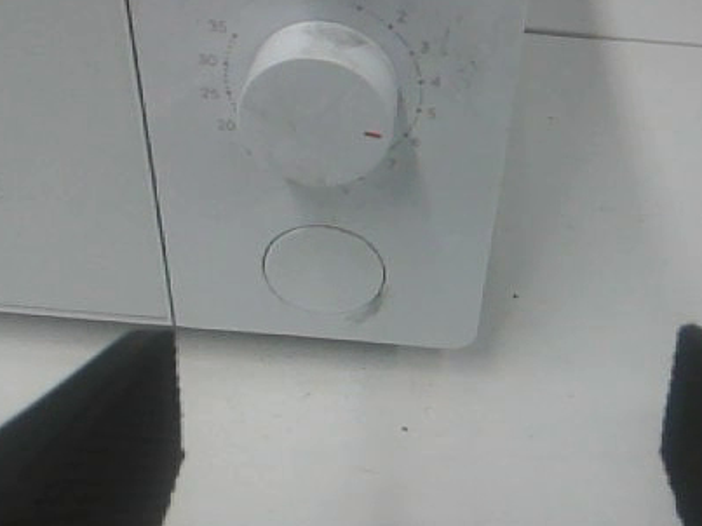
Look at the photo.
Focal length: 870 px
What's the depth to the point at (601, 281) in mm?
=> Approximately 322 mm
How far is the point at (89, 366) located from the point at (27, 373) in mm?
=> Approximately 193 mm
Based on this photo, what's the distance between the point at (425, 208) and the point at (208, 253) in mm?
=> Approximately 66 mm
How far away from the viewer does the point at (89, 366) sit in mm?
=> Approximately 108 mm
Is the point at (357, 495) less than 500 mm from the camera? (yes/no)
=> Yes
How far off is the point at (422, 281) from whoever took this picture in mm?
=> Approximately 256 mm
Report the depth value at the point at (425, 208). [mm]
=> Approximately 237 mm
